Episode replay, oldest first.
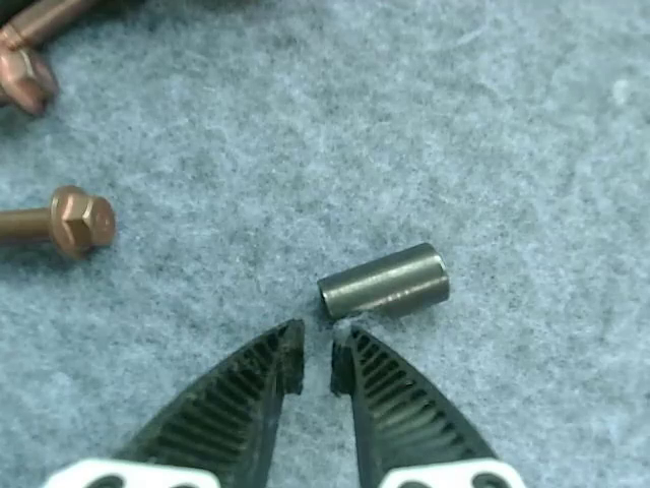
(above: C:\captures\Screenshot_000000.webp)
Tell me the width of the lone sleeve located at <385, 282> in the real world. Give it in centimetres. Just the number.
1.7

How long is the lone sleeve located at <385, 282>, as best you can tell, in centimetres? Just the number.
3.5

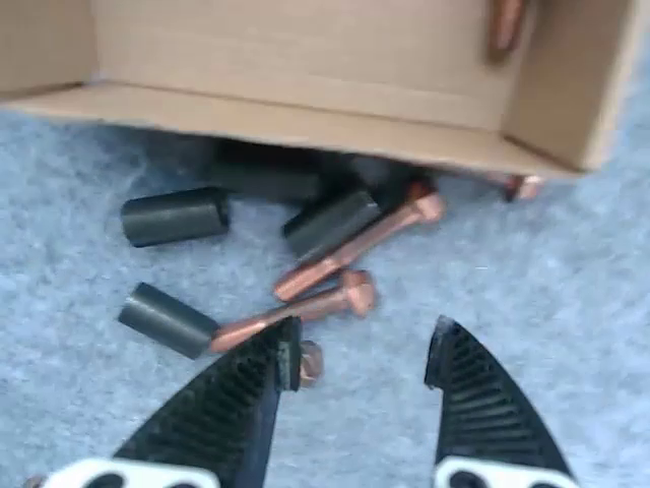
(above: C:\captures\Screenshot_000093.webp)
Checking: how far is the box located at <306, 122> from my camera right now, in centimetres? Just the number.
13.4

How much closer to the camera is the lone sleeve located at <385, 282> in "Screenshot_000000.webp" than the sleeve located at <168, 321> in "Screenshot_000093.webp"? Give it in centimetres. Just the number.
5.1

